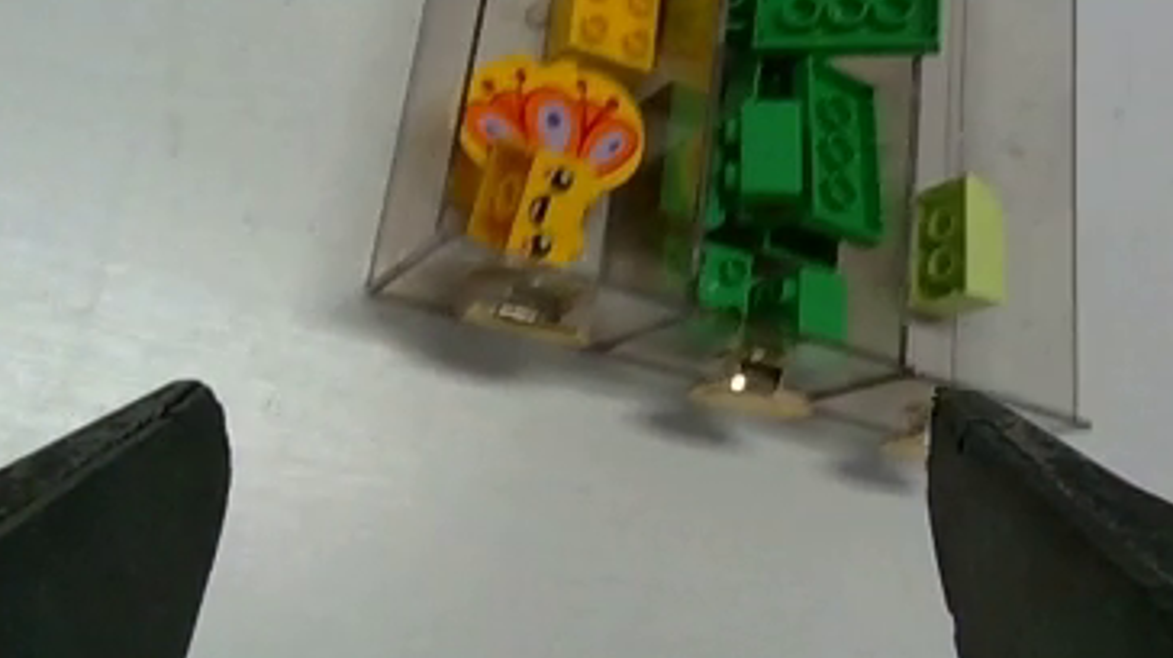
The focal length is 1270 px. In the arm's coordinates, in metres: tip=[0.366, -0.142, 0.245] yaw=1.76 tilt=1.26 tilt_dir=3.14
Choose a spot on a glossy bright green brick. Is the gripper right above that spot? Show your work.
Glossy bright green brick: at (845, 211)
Going straight down, the gripper lands at: (158, 570)
Offset right in the image ≈ 0.196 m
Offset up in the image ≈ 0.123 m
Image right, in the arm's axes = (cos(yaw), sin(yaw)) = (cos(1.76), sin(1.76)) = (-0.188, 0.982)
Image up, in the arm's axes = (-sin(yaw), cos(yaw)) = (-0.982, -0.188)
Move = offset right × image right + offset up × image up = 0.196 × (-0.188, 0.982) + 0.123 × (-0.982, -0.188) = (-0.158, 0.169) m
Target = tip + move = (0.366, -0.142) + (-0.158, 0.169) = (0.208, 0.027) m
Length of the move = √((-0.158)² + 0.169²) = 0.231 m
Lined up (within 0.02 m)? 0.231 ≥ 0.02, so no
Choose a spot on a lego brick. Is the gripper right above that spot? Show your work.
Lego brick: at (839, 11)
Going straight down, the gripper lands at: (158, 570)
Offset right in the image ≈ 0.194 m
Offset up in the image ≈ 0.197 m
Image right, in the arm's axes = (cos(yaw), sin(yaw)) = (cos(1.76), sin(1.76)) = (-0.188, 0.982)
Image up, in the arm's axes = (-sin(yaw), cos(yaw)) = (-0.982, -0.188)
Move = offset right × image right + offset up × image up = 0.194 × (-0.188, 0.982) + 0.197 × (-0.982, -0.188) = (-0.230, 0.153) m
Target = tip + move = (0.366, -0.142) + (-0.230, 0.153) = (0.136, 0.011) m
Length of the move = √((-0.230)² + 0.153²) = 0.276 m
Lined up (within 0.02 m)? 0.276 ≥ 0.02, so no
